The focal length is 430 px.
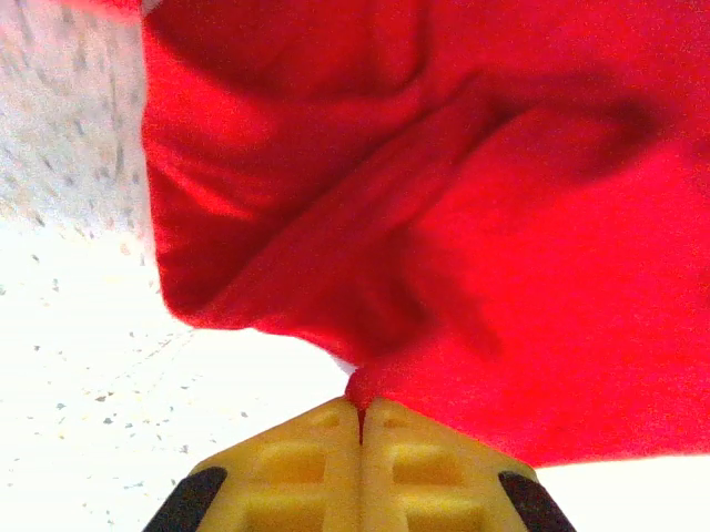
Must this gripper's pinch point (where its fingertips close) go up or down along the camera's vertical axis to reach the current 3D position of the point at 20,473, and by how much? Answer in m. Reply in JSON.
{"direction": "down", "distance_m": 0.031}

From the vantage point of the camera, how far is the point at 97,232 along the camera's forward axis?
0.118m

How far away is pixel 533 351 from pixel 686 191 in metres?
0.066

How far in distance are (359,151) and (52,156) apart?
7.9 cm

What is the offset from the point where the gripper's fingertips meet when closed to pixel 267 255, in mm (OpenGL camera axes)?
(-24, 37, -20)

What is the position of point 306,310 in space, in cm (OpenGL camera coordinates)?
(-1.4, -1.3, -12.2)

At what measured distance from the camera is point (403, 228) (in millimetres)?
124

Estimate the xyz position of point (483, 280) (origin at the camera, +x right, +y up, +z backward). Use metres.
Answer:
(0.040, -0.005, -0.133)

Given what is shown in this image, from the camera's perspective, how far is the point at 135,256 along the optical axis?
0.400 feet

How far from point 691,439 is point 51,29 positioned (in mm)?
231

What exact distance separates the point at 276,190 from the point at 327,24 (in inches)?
1.72

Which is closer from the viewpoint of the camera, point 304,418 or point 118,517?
point 304,418

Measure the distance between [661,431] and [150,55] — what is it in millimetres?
197

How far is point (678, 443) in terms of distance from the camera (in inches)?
6.02

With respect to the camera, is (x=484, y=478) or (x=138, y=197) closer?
(x=484, y=478)

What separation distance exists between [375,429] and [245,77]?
8.6 cm

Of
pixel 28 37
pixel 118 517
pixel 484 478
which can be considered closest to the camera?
pixel 484 478

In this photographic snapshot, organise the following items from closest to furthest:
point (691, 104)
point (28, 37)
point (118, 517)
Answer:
1. point (28, 37)
2. point (691, 104)
3. point (118, 517)

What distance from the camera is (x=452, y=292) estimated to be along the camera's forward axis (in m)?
0.132

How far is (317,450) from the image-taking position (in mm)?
70

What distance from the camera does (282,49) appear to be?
0.353 feet

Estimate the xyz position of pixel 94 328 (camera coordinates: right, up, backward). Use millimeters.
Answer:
(-76, -19, -126)

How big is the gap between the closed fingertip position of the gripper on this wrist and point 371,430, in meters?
0.019

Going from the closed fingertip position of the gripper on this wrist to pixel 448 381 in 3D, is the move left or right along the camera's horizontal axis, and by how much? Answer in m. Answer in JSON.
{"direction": "right", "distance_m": 0.029}

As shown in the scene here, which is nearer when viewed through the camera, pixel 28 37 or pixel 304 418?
pixel 304 418

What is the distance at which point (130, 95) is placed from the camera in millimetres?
109

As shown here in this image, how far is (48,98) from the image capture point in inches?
4.17
